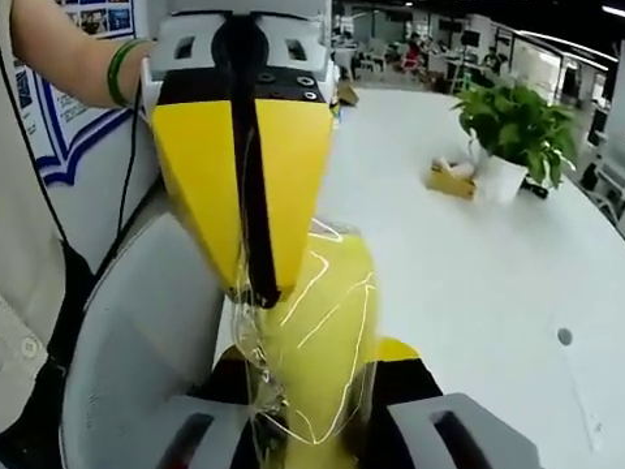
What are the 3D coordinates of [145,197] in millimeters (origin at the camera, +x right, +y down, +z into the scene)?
(-1370, -277, 1934)

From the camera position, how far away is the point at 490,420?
45 mm

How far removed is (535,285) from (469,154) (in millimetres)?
596

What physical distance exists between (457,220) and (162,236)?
60.0 cm

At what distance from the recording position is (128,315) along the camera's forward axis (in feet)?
0.930

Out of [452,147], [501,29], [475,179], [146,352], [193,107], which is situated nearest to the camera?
[193,107]

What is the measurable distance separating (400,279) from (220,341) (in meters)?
0.317

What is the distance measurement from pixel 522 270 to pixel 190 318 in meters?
0.630

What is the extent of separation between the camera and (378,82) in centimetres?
475.1

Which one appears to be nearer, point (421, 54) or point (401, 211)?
point (401, 211)

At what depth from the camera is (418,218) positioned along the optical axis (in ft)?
1.932

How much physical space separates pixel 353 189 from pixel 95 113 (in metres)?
1.682

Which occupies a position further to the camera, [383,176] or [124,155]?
[124,155]

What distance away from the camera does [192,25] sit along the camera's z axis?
3.45 inches

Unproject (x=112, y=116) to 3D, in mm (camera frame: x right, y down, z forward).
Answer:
(-1375, -765, 1377)

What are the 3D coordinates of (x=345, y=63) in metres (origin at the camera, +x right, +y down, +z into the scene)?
(0.666, -3.487, 4.804)

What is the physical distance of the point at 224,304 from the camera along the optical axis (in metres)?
0.431

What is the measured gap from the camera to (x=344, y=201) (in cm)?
64.0

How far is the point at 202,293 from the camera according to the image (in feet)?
1.364

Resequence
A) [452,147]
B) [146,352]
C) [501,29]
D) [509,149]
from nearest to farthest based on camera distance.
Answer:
[146,352], [509,149], [452,147], [501,29]

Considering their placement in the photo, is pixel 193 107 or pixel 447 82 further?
pixel 447 82

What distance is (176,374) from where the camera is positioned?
31.6cm

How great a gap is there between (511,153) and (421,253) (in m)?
0.347
